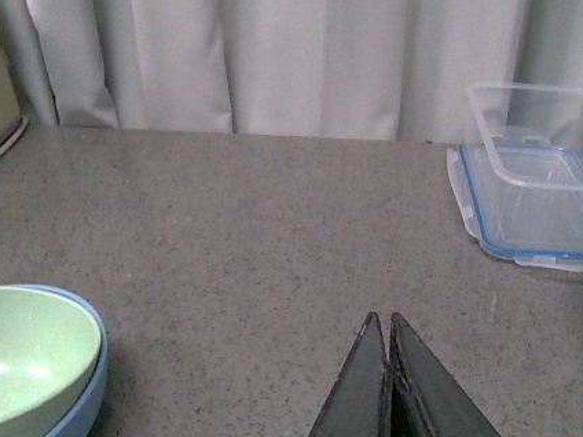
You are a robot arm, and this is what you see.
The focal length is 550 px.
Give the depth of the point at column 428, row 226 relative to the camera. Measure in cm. About 49.0 centimetres.
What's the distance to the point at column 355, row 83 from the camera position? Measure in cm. I'd estimate 60.7 centimetres.
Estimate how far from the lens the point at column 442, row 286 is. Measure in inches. I'd estimate 16.5 inches.
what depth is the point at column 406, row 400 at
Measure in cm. I'd say 7.7 centimetres.
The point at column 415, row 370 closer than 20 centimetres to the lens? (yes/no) Yes.
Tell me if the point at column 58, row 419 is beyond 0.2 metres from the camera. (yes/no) Yes.
